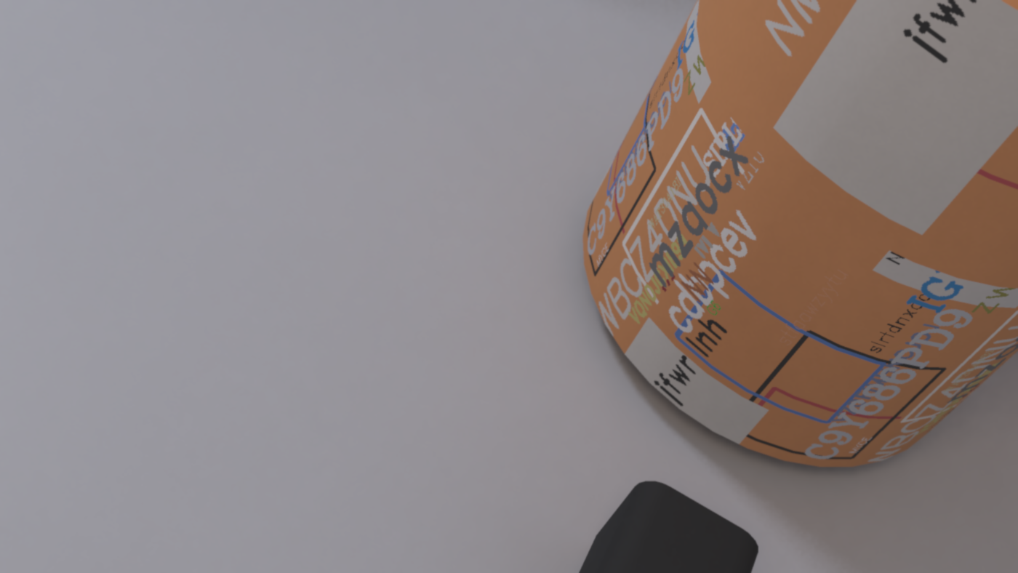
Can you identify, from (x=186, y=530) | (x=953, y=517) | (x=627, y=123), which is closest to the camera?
(x=186, y=530)

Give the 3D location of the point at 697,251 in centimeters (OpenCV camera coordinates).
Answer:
(3.3, -0.6, 20.7)

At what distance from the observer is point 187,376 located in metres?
0.208

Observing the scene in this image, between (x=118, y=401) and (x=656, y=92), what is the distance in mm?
111

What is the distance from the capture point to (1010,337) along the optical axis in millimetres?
202

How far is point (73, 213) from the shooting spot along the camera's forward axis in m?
0.221

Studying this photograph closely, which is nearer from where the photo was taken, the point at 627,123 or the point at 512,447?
the point at 512,447

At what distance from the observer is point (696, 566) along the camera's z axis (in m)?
0.182

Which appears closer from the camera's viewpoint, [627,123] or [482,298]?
[482,298]

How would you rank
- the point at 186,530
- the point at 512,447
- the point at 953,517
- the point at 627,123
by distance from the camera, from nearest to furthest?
the point at 186,530
the point at 512,447
the point at 953,517
the point at 627,123

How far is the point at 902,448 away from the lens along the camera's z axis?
23.5cm

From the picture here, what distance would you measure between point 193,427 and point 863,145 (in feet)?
0.388

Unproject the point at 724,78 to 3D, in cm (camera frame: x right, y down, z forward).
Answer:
(3.5, -3.4, 19.3)

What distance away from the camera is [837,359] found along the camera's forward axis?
8.02 inches

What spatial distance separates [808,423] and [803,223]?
47 millimetres

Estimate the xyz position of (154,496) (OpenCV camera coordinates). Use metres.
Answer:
(-0.058, 0.034, 0.192)

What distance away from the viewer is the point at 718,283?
0.206 meters

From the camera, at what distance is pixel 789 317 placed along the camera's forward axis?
0.201 meters

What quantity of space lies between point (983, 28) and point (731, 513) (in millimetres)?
105

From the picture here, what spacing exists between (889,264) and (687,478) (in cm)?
6.3

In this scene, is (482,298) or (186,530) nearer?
(186,530)

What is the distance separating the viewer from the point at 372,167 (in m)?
0.251
